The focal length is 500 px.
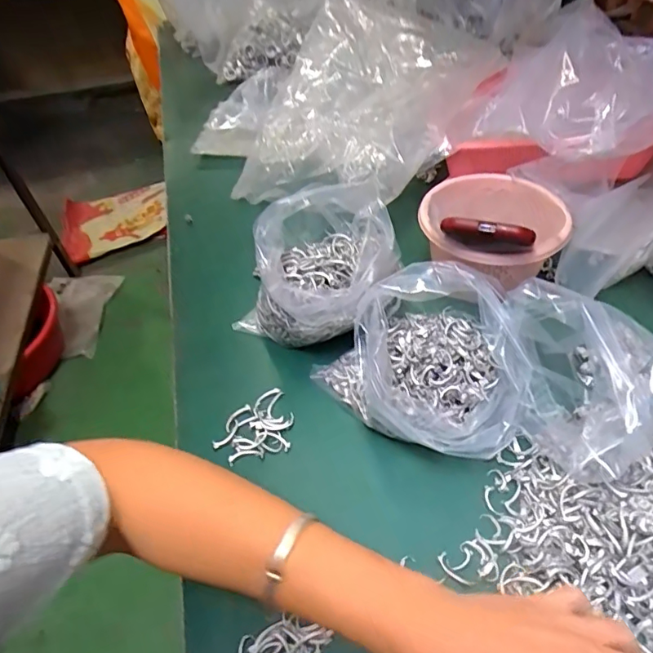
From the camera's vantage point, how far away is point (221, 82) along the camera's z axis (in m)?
0.907

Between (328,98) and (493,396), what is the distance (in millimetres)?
487

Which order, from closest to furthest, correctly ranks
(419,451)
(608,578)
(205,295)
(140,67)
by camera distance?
(608,578), (419,451), (205,295), (140,67)

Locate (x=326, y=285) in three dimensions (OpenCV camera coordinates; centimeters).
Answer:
(0.0, -3.8, 46.2)

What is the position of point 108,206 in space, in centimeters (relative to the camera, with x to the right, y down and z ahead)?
(-81.0, -44.8, 185.5)

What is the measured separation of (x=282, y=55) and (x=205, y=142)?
0.250 meters

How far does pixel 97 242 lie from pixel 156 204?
0.247 metres

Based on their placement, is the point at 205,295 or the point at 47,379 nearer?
the point at 205,295

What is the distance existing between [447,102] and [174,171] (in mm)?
393

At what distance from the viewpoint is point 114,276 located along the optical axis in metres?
1.704

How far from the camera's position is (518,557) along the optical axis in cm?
36.3

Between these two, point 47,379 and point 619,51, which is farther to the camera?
point 47,379

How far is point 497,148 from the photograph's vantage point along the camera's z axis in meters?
0.613

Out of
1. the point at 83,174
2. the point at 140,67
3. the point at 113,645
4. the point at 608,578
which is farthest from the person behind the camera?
the point at 83,174

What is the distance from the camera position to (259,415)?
46.2 cm

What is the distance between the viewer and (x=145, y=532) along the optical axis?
290 mm

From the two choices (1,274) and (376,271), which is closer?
(376,271)

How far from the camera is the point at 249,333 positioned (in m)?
0.535

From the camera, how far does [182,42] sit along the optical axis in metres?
0.999

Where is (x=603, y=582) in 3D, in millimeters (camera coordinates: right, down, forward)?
(190, 175, 341)

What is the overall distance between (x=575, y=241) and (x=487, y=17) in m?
0.593

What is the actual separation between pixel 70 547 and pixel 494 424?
1.005 feet

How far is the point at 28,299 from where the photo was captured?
1.450m
